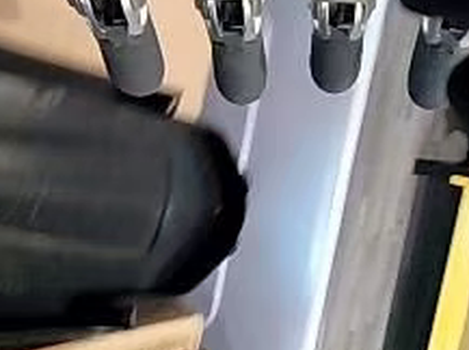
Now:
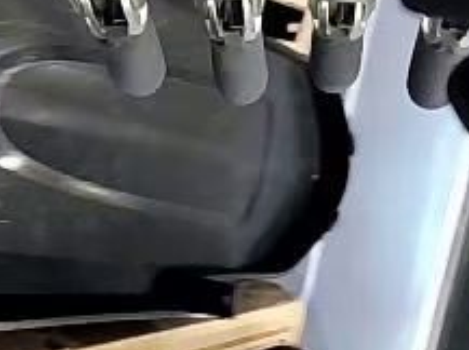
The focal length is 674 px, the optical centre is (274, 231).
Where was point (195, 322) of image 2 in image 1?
[102, 339]
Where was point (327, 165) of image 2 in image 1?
[226, 200]
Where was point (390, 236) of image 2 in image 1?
[280, 259]
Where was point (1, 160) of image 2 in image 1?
out of view
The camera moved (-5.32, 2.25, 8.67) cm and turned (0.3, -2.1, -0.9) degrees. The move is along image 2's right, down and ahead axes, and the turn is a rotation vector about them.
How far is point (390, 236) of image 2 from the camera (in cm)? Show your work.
In image 1: (280, 259)
Lens distortion: small
Without the rotation = (280, 259) rotated by (-0.3, 2.1, 0.9) degrees = (304, 263)
Disparity in x = 304 - 390 = -86 px
Pixels from centre = 304 - 274 = 30 px
Depth = (focal length × move right - pixels from centre × move ahead) / disparity = (674 × (-5.32) - 30 × 8.67) / (-86) = (-3585.68 - 260.1) / (-86) = -3845.78 / (-86) = 44.7 cm
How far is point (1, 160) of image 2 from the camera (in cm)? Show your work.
In image 1: out of view, so can't triangulate
Depth by eye ≈ 25.9 cm
